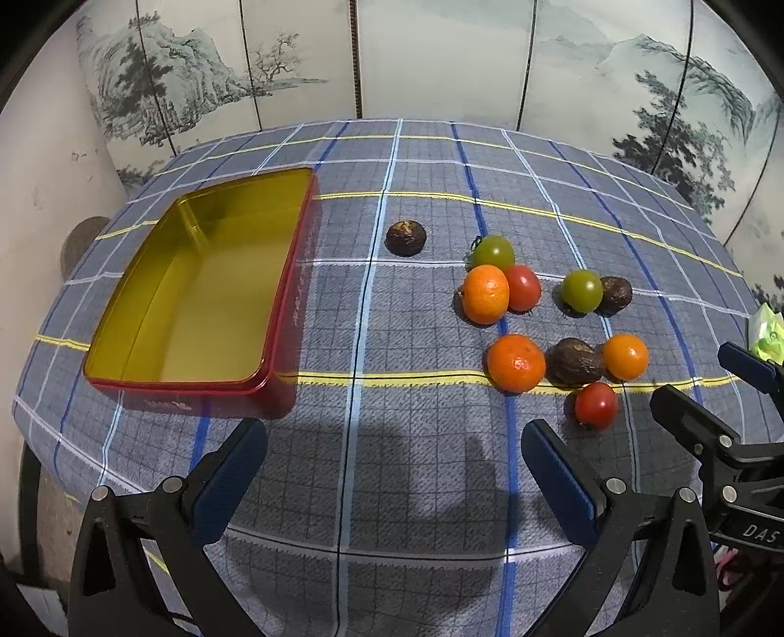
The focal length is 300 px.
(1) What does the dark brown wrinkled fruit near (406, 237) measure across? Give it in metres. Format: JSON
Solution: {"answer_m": 0.035}
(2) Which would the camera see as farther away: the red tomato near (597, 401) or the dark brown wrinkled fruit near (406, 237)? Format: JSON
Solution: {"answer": "dark brown wrinkled fruit"}
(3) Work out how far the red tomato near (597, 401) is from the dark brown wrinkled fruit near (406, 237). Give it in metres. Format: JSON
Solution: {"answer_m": 0.191}
